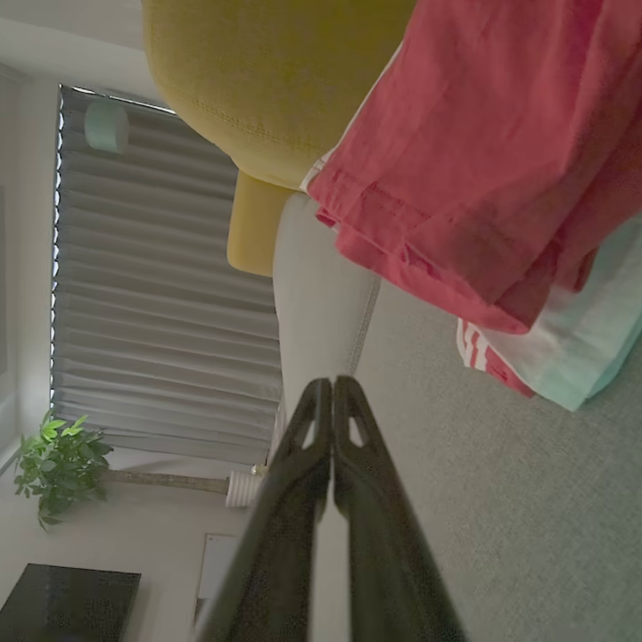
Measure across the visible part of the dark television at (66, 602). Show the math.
Actual size ~ 71.7 cm
Endpoints: (5, 602), (132, 602)
Size in the image = 132 - 5 = 127 px
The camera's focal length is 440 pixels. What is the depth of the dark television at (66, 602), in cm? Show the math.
Depth = focal length * actual size / size in the image = 440 * 71.7 / 127 = 248.4 cm
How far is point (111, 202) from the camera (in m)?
3.55
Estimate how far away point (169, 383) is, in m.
4.12
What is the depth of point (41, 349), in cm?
384.8
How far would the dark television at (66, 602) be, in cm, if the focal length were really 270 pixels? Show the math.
Depth = focal length * actual size / size in the image = 270 * 71.7 / 127 = 152.4 cm
